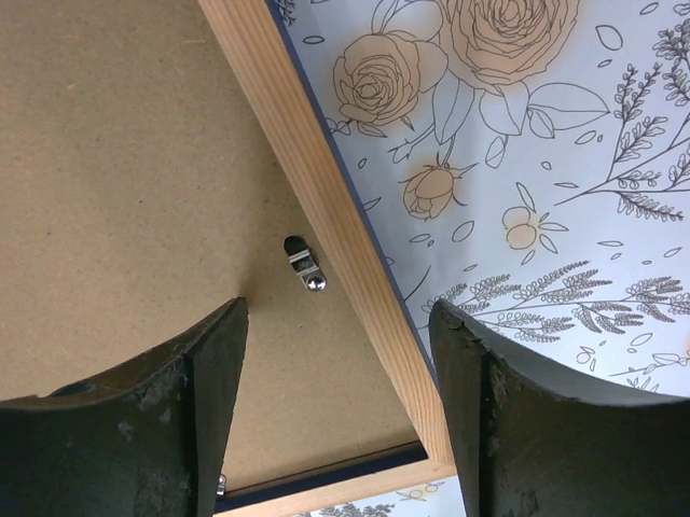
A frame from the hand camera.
[request] L/R offset to the small metal retaining clip at (x=303, y=261) from the tips?
[reply] 1.2 cm to the left
[request] Quick one: depth of the small metal retaining clip at (x=303, y=261)?
[reply] 14.7 cm
